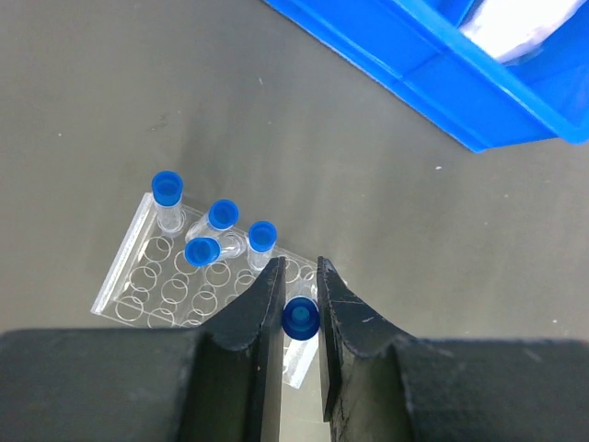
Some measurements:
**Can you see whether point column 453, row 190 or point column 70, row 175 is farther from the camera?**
Point column 453, row 190

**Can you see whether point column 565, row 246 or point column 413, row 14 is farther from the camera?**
Point column 565, row 246

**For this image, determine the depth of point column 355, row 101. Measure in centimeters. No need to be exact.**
25 cm

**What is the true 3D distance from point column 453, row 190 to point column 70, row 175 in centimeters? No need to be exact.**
27 cm

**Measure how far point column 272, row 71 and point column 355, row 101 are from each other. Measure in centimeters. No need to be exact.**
6 cm

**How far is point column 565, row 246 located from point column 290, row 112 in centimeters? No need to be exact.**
25 cm

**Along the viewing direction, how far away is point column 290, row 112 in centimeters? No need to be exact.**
25 cm

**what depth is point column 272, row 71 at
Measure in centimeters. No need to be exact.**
24 cm

